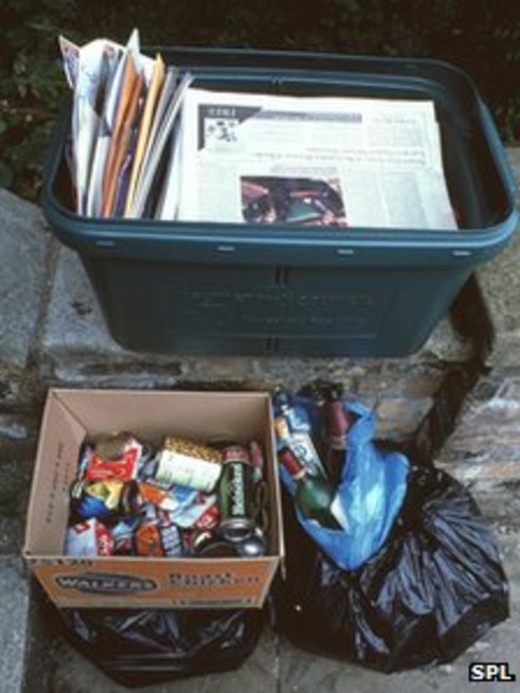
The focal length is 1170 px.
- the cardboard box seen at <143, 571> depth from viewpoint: 1.78 m
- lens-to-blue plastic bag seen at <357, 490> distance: 1.90 m
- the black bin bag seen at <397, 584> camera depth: 1.91 m
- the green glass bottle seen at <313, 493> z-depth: 1.93 m
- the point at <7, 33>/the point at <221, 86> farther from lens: the point at <7, 33>
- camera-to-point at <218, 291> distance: 1.66 m
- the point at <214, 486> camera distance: 1.91 m
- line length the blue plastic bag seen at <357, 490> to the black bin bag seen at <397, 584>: 0.17 m
